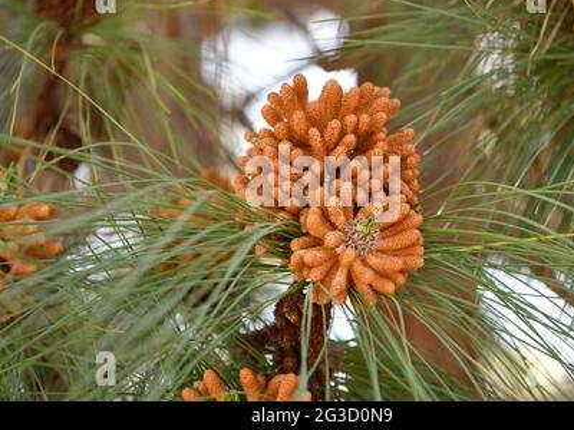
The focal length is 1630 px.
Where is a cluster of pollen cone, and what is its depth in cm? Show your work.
Pixel: (355, 218)
Opposite edges: (300, 75), (375, 301)
Size in pixels = √((375 - 300)² + (301 - 75)²) = 238 px
Actual size ≈ 9.0 cm
Distance = focal length · actual size / size in pixels = 1630 · 9.0 / 238 = 61.6 cm
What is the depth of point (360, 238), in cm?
60.4
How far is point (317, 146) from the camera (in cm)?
62.0
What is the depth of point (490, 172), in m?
0.78
